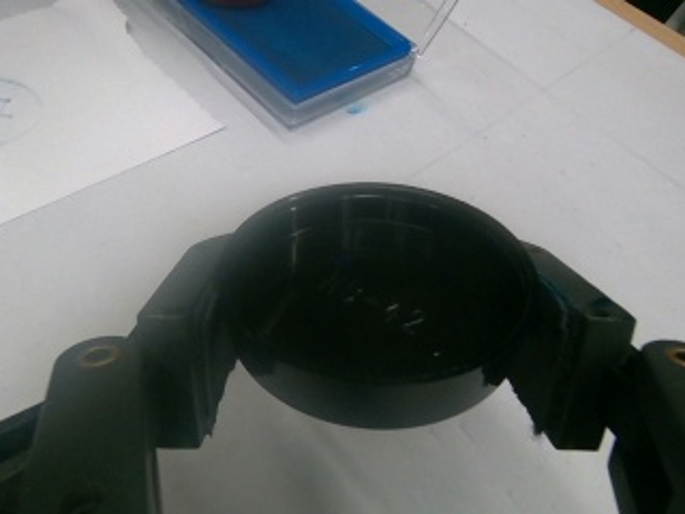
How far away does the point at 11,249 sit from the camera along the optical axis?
0.481 feet

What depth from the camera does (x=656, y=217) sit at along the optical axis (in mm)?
235

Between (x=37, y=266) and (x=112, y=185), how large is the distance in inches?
1.58

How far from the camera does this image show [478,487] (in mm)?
141

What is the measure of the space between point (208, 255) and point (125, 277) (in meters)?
0.075

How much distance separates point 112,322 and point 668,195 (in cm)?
26.9

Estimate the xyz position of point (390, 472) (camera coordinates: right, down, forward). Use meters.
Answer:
(0.014, 0.064, 0.138)

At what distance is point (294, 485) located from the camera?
129 millimetres

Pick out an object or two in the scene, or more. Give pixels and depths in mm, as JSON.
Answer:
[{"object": "round black cap", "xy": [375, 311], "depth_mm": 104}]

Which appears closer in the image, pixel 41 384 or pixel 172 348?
pixel 172 348

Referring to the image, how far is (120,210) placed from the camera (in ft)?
0.538

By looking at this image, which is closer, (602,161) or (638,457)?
(638,457)

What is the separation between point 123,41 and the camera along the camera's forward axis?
214mm

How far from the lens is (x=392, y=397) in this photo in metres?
0.073

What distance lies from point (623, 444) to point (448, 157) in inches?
6.67

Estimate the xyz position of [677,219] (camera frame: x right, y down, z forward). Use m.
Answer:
(0.168, -0.019, 0.238)

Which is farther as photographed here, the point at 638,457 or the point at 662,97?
the point at 662,97

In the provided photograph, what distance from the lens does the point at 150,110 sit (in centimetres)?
19.4
